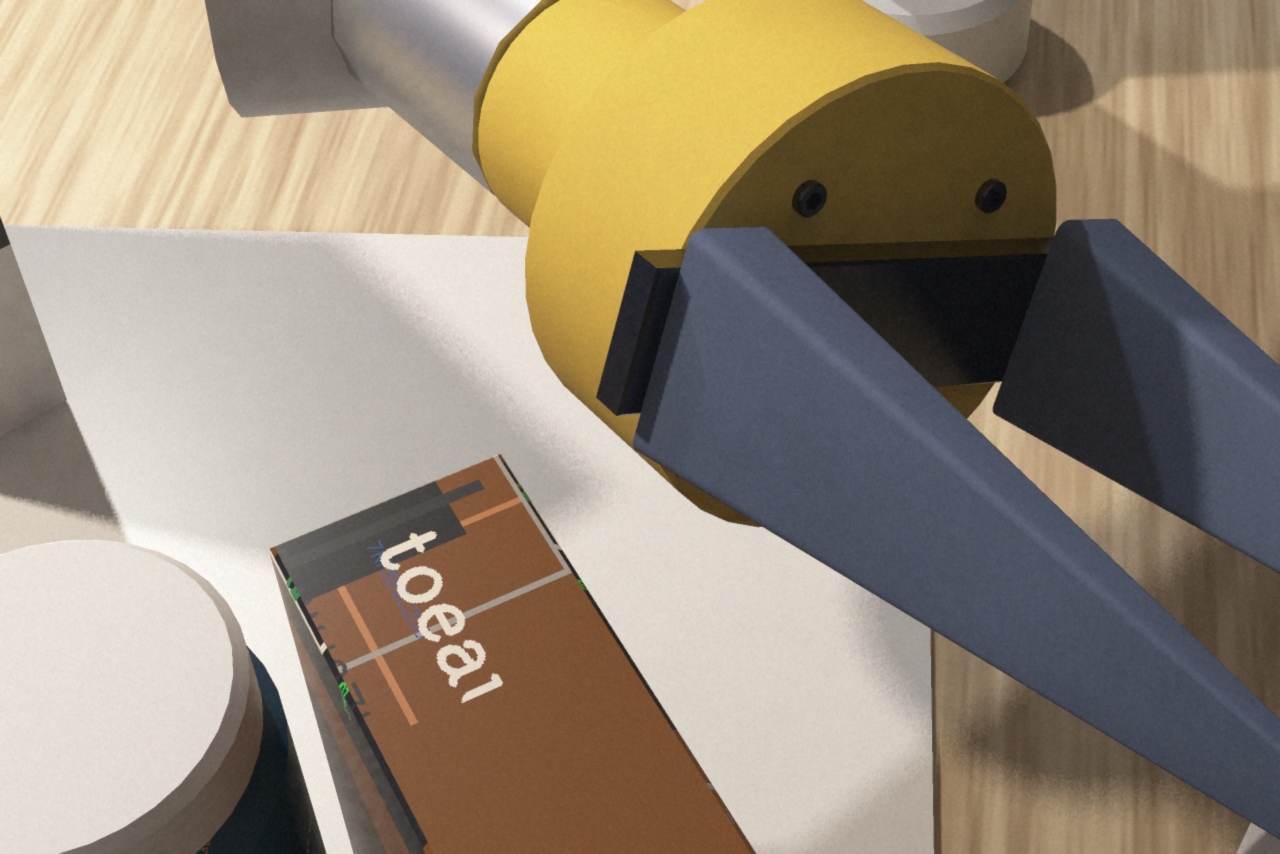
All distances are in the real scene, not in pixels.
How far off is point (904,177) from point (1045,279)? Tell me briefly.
1.2 inches or so.

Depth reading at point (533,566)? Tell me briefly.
11.3 inches from the camera.

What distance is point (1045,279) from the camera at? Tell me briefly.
12.0 inches from the camera.

